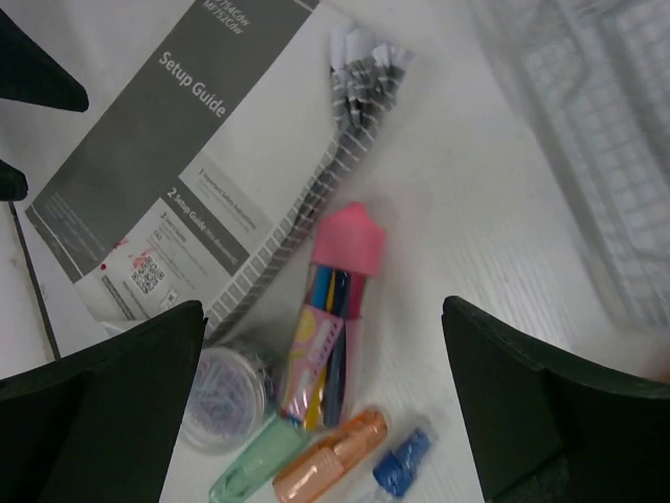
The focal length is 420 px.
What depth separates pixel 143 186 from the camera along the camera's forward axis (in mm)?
293

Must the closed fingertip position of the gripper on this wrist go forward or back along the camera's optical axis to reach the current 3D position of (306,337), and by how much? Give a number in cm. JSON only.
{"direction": "forward", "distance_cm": 8.8}

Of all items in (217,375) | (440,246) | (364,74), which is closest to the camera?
(364,74)

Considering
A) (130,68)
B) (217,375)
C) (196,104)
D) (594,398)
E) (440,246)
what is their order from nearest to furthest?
(594,398) → (217,375) → (440,246) → (196,104) → (130,68)

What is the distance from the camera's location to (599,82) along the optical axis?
0.251 metres

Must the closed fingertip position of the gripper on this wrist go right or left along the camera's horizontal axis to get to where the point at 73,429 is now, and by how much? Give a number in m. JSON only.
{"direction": "left", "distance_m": 0.044}

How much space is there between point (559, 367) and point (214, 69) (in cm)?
29.0

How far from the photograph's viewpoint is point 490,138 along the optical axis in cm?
26.1

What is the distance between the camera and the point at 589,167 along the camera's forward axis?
249 mm

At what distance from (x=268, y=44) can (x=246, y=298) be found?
0.568ft

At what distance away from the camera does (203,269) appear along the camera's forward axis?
271 millimetres

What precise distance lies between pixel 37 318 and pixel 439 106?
1.098 ft

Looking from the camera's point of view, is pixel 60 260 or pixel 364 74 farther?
pixel 60 260

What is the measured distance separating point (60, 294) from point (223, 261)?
148mm

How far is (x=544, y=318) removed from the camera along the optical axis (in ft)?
0.817

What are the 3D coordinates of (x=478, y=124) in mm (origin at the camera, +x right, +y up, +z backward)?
(91, 83, -263)

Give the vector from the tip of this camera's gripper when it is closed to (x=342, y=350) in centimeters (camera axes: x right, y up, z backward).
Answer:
(0.8, -3.5, -8.4)

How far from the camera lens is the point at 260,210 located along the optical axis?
0.265 meters

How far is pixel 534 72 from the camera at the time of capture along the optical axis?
0.847 ft

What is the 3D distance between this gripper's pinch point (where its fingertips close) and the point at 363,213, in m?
0.104

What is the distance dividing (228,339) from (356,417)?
10.1 centimetres

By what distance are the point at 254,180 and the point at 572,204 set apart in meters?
0.198

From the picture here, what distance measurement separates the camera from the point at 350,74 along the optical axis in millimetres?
223

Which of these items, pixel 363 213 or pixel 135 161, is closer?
pixel 363 213

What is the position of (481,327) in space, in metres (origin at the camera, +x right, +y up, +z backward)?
(0.039, -0.020, -0.111)

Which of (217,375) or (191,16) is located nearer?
(217,375)

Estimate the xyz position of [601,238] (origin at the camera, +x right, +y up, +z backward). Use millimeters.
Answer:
(158, 10, -245)
